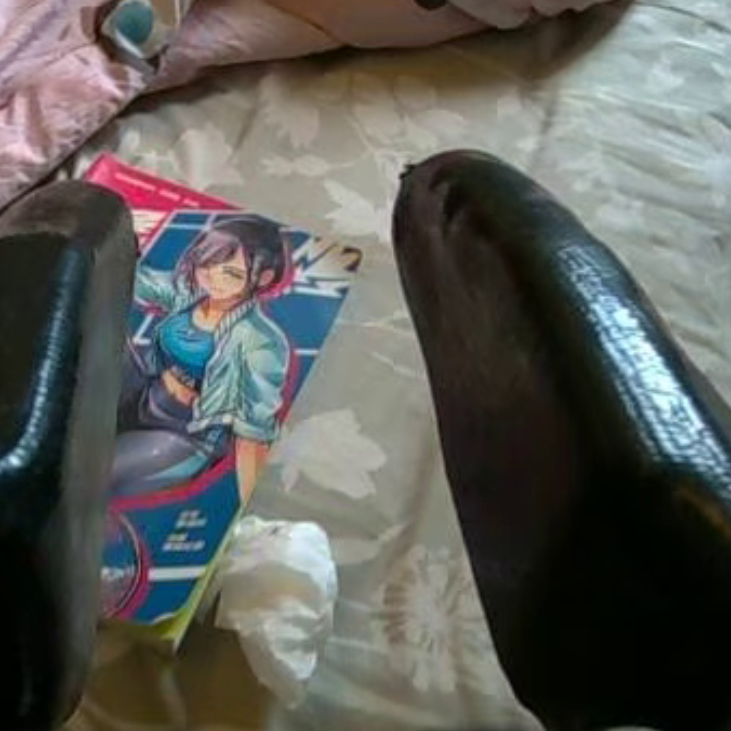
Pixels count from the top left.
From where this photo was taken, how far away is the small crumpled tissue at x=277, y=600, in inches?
12.8 in.
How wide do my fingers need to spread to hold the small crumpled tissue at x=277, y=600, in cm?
4.4 cm.
